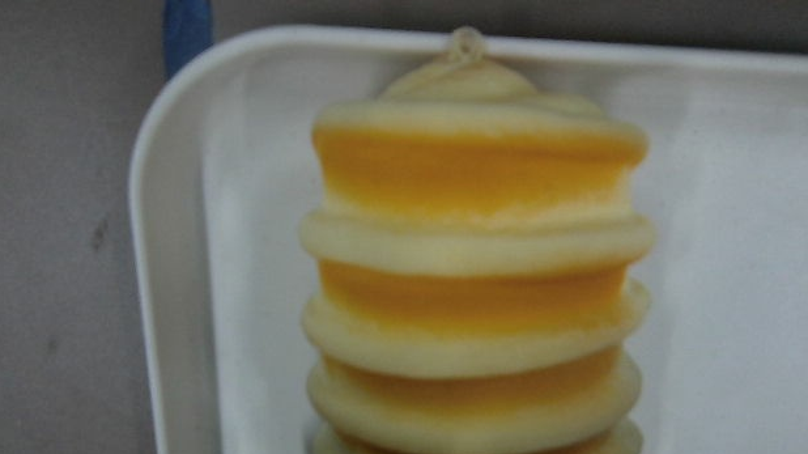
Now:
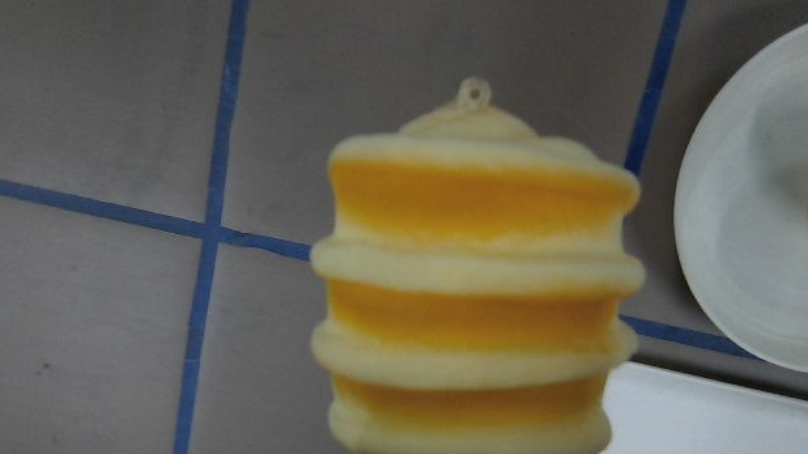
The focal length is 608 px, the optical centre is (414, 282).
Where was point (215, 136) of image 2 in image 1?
out of view
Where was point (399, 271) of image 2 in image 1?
moved
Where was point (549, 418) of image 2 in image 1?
moved
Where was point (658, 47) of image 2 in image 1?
out of view
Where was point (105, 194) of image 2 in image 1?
out of view
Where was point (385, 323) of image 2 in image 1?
moved
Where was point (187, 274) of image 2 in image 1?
out of view
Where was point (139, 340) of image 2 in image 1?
out of view
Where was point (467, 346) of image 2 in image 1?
moved
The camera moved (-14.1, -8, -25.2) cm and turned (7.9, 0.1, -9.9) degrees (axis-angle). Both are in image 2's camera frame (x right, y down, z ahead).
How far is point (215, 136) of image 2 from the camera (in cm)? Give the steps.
Same point in image 1: out of view, so can't triangulate
Depth ≈ 35.8 cm
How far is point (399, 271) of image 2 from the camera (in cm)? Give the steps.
Same point in image 1: it moved, so can't triangulate
Depth ≈ 10.5 cm
